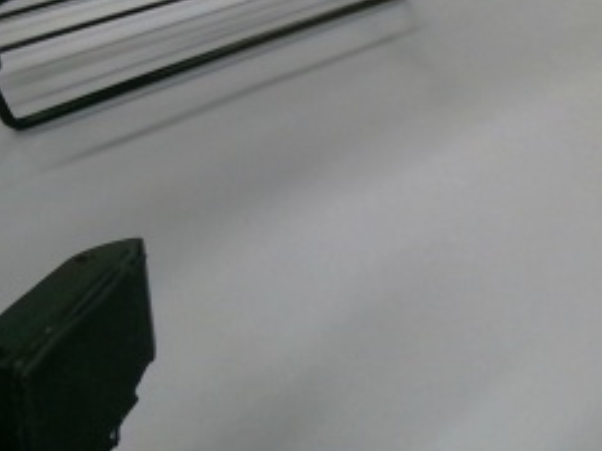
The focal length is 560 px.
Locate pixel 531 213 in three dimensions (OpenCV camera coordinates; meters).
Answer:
(0.085, -0.004, 0.201)

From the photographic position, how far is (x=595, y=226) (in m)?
0.20

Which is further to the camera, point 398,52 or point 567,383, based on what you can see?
point 398,52

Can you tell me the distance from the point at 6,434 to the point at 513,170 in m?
0.20

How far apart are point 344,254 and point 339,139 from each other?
0.06 metres

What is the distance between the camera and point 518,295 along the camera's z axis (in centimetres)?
17.9

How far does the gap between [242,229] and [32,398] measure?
12.9 cm

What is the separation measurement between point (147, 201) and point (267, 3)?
0.435 ft

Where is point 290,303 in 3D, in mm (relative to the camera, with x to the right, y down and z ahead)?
(-3, 24, 173)

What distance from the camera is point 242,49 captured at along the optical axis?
250mm

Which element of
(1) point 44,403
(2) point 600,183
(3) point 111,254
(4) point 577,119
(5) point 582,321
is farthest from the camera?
(4) point 577,119

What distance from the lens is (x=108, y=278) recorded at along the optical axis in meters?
0.08

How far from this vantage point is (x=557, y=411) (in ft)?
0.51

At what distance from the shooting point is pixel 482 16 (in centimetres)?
28.1

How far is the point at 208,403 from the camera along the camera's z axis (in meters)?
0.15

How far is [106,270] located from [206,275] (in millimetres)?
97

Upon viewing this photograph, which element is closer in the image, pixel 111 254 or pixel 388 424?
pixel 111 254

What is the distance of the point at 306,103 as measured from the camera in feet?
0.76

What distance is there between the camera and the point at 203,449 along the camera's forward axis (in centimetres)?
14.5

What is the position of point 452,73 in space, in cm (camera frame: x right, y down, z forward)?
(6.9, -6.9, 25.1)

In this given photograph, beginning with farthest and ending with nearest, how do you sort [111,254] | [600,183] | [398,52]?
1. [398,52]
2. [600,183]
3. [111,254]

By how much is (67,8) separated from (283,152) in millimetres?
131
